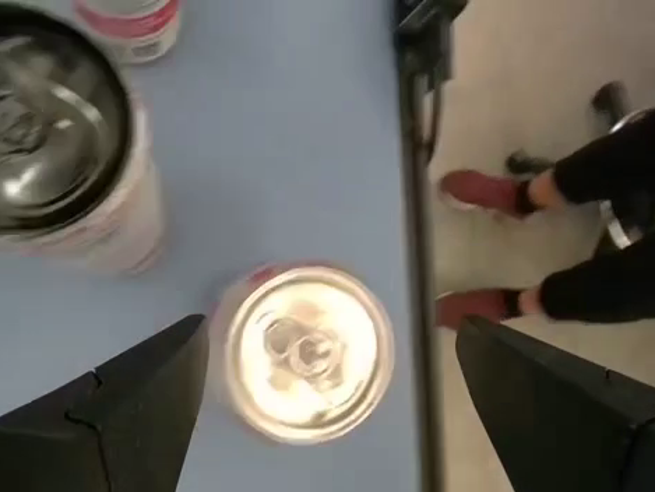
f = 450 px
Determine the left-right offset of the silver-topped can @ [6, 134] from the fingertips.
(A) right 7.5 cm
(B) left 7.5 cm
(B) left 7.5 cm
If we only count the gripper's forward direction, how far is the silver-topped can @ [6, 134] from the fingertips?
0.8 cm.
How much should the hand move up or down, in its own frame, to line up with the silver-topped can @ [6, 134]?
(A) up 4.7 cm
(B) down 4.7 cm
(A) up 4.7 cm
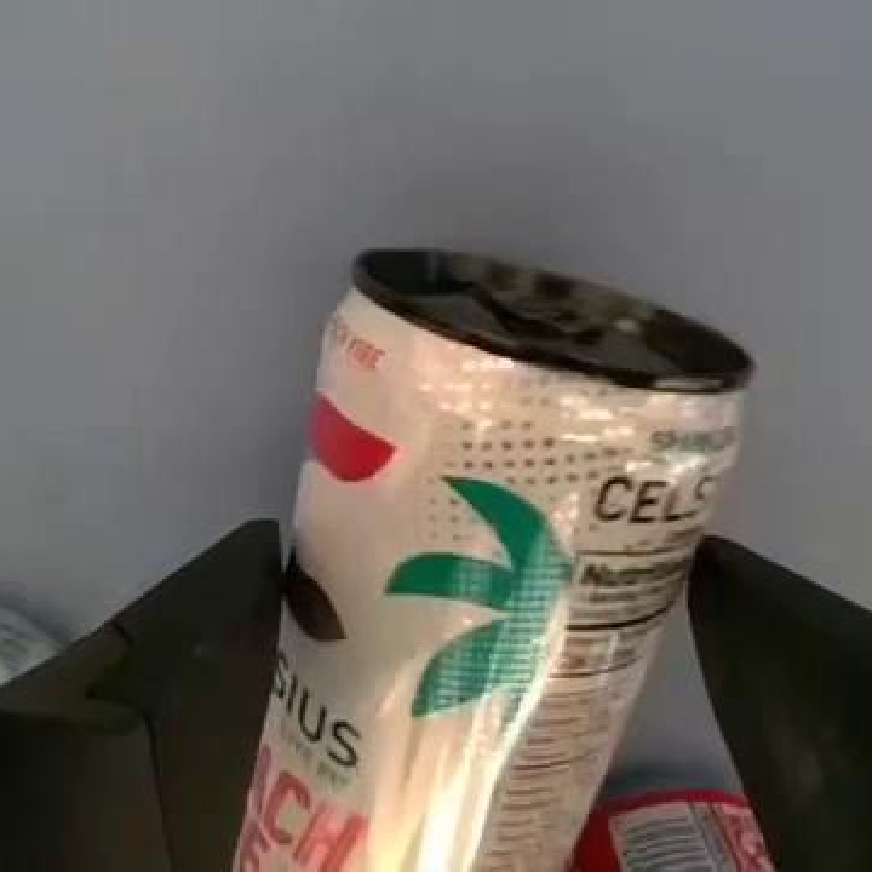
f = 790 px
How much should the hand move up or down, in its own frame, to line up with the can @ [529, 400]?
(A) up 3.2 cm
(B) down 3.2 cm
(A) up 3.2 cm
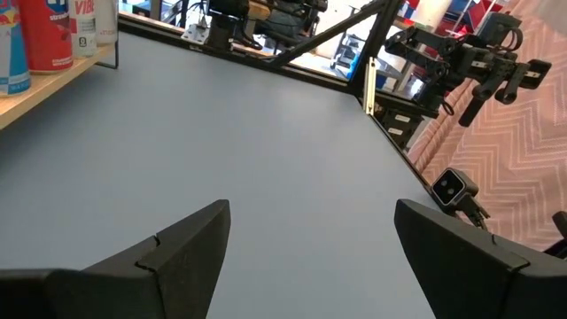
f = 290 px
How much should the hand move up or down, in its own frame, to line up with the shelf board @ [16, 105]?
Up 2.0 cm.
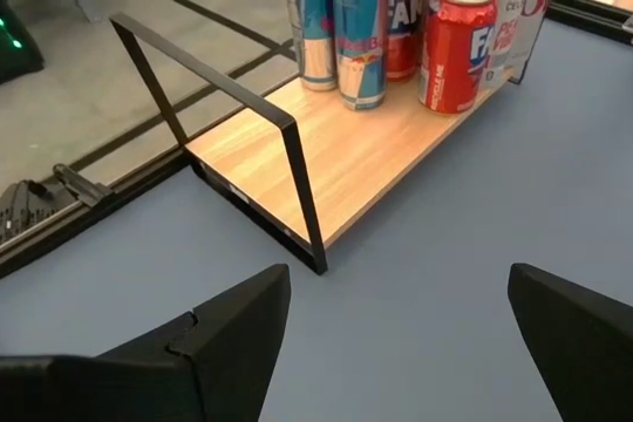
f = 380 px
How much should the hand move up or down, in its own frame, to line up with the red can @ [461, 19]?
(A) up 10.5 cm
(B) down 10.5 cm
(A) up 10.5 cm
